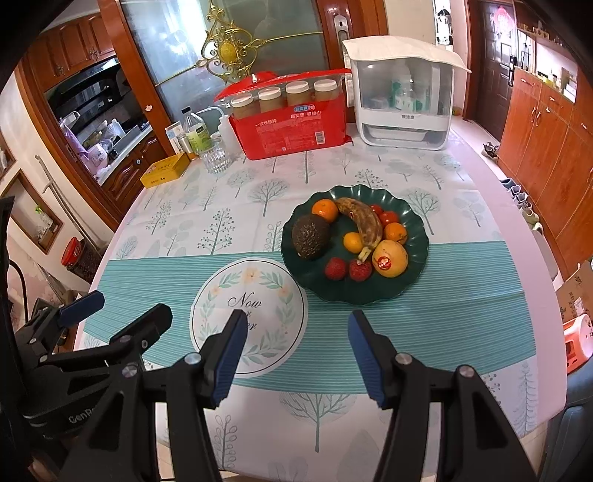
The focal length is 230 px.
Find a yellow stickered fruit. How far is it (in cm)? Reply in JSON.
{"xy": [389, 258], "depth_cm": 28.7}
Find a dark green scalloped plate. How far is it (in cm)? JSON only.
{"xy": [414, 215], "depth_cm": 35.0}
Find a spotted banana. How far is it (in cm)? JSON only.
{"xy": [365, 222], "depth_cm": 31.5}
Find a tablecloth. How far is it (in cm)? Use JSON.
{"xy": [463, 297], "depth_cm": 27.8}
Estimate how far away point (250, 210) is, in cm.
47.3
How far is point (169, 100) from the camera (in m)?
0.590
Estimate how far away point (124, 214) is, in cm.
118.7
